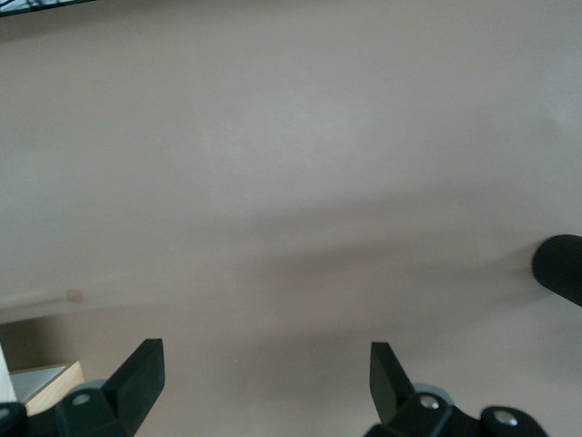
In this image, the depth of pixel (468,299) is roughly 23.0 inches.
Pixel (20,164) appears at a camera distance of 22.7 inches.
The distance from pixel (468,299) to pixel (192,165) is 19.9 inches.
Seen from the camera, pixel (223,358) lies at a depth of 24.3 inches.
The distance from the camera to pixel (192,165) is 22.3 inches.
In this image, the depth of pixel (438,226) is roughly 22.3 inches.
